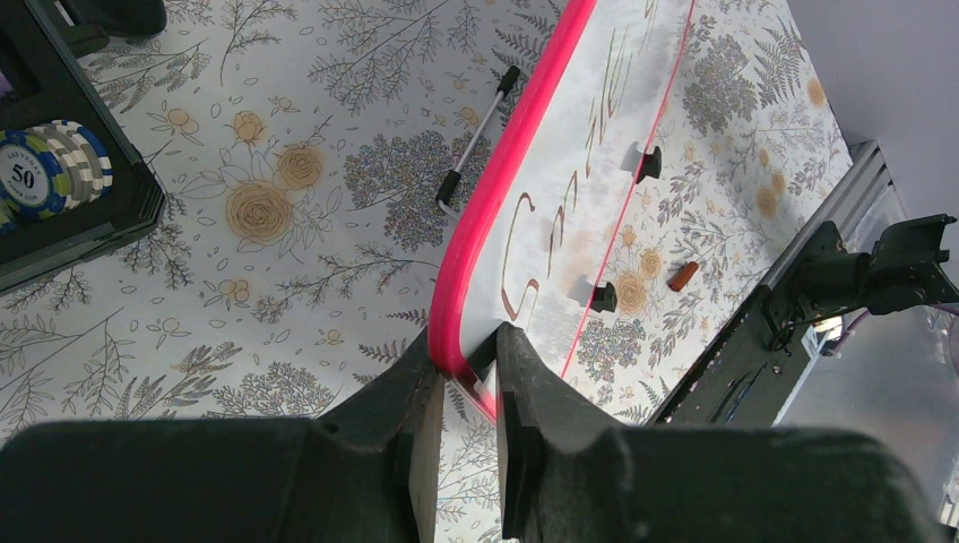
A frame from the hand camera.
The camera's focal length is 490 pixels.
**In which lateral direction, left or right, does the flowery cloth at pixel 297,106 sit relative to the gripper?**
Left.

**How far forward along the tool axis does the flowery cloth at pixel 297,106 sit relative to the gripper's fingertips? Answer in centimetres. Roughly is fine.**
22 centimetres.

